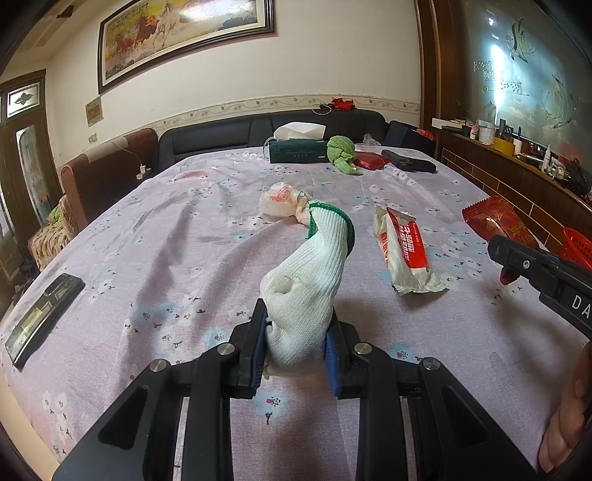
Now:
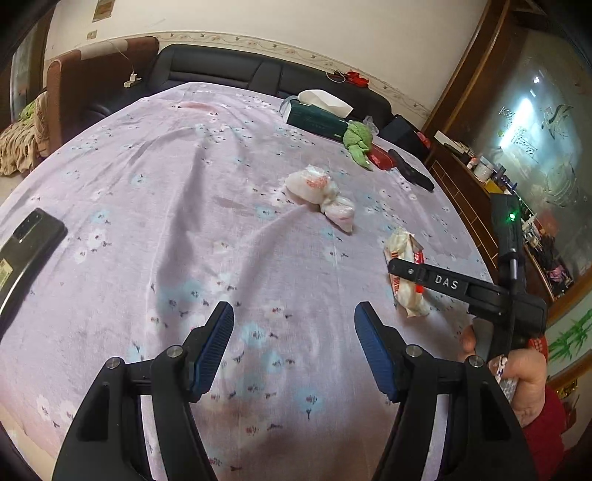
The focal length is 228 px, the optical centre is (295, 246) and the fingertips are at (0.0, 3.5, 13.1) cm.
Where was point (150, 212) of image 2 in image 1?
[145, 260]
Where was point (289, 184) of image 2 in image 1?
[262, 208]
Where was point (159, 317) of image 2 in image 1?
[131, 324]
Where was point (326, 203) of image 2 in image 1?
[299, 212]
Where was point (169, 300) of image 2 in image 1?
[143, 313]
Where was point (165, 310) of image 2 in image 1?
[139, 320]
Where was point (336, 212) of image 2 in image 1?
[307, 216]
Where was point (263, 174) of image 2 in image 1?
[244, 209]
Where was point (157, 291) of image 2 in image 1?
[134, 307]
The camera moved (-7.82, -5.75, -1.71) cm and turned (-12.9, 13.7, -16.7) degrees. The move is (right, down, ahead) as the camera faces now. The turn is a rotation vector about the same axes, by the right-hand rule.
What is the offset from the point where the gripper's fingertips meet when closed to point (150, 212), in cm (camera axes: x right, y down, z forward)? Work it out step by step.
Same point in image 1: (145, 260)
Lens distortion: too large to triangulate
Estimated depth ≈ 19.9 cm
Right of the camera ≈ -15.0 cm
Down from the camera ≈ -3.5 cm
Offset = (right, down, depth) − fingertips = (-15.0, -3.5, 19.9) − (0.0, 3.5, 13.1) = (-15.0, -7.0, 6.8) cm
Between the fingers? no
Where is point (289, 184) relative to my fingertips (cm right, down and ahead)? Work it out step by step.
Same point in image 1: (262, 208)
Lens distortion: small
With the camera's turn undone = (262, 208) rotated by (12.9, -13.7, 16.7) degrees = (222, 131)
Disparity in x = 222 − 289 = -67 px
Pixels from centre = 222 − 295 = -73 px
Depth = (focal length × move right − pixels from centre × move ahead) / disparity = (228 × (-7.82) − (-73) × (-1.71)) / (-67) = (-1782.96 − 124.83) / (-67) = -1907.79 / (-67) = 28.5 cm
Right of the camera ≈ -0.7 cm
Down from the camera ≈ -7.9 cm
Offset = (right, down, depth) − fingertips = (-0.7, -7.9, 28.5) − (0.0, 3.5, 13.1) = (-0.7, -11.4, 15.4) cm
Between the fingers? no
